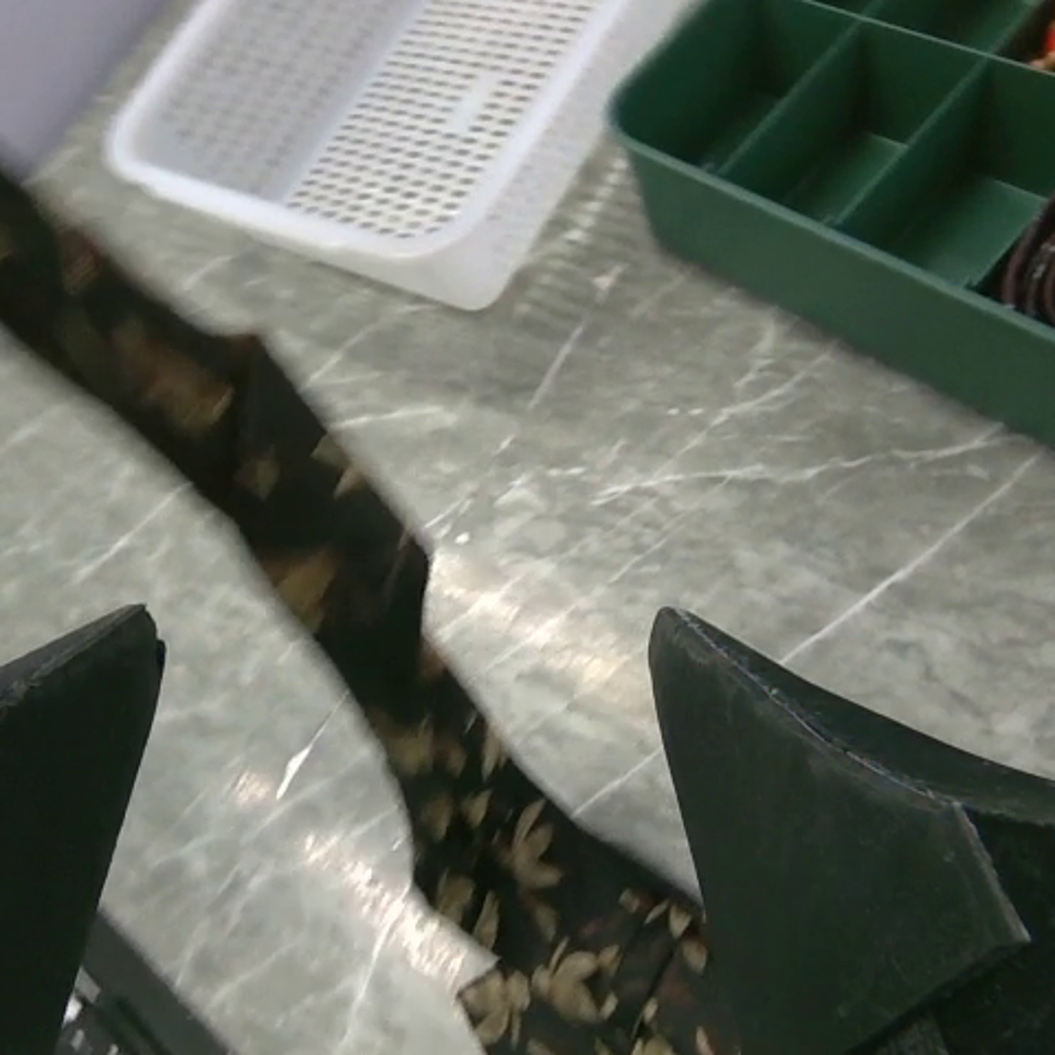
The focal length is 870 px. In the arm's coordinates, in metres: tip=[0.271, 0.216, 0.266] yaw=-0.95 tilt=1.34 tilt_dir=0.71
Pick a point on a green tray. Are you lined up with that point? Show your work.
Green tray: at (851, 159)
Spot straight below the gripper: (643, 810)
Gap right in the picture ≈ 0.139 m
Gap up in the picture ≈ 0.309 m
Picture right, in the arm's axes = (cos(yaw), sin(yaw)) = (cos(-0.95), sin(-0.95)) = (0.582, -0.813)
Picture up, in the arm's axes = (-sin(yaw), cos(yaw)) = (0.813, 0.582)
Move = gap right × picture right + gap up × picture up = 0.139 × (0.582, -0.813) + 0.309 × (0.813, 0.582) = (0.332, 0.067) m
New position = tip + move = (0.271, 0.216) + (0.332, 0.067) = (0.603, 0.283) m
Length of the move = √(0.332² + 0.067²) = 0.339 m
Lined up (within 0.02 m)? 0.339 ≥ 0.02, so no
